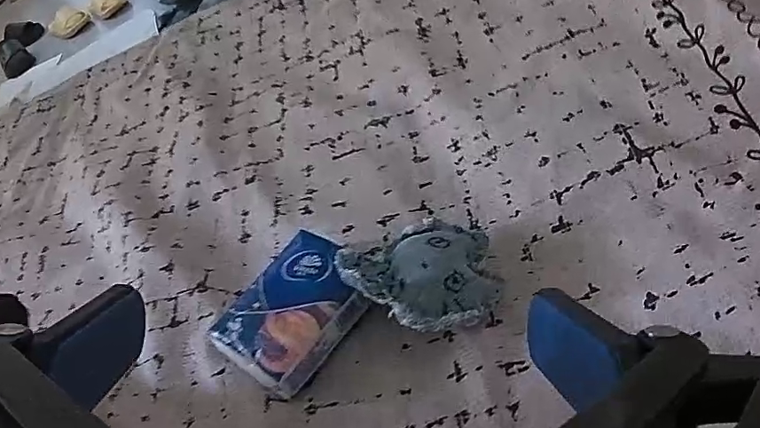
Operator: Tell me which of the frayed denim stuffed toy at pixel (x=432, y=283) and the cloth at pixel (x=550, y=63) is more distant from the lens.
Robot: The cloth.
Operator: Is the blue packet at pixel (x=289, y=319)'s width under 1 inch? True or false?
Robot: False.
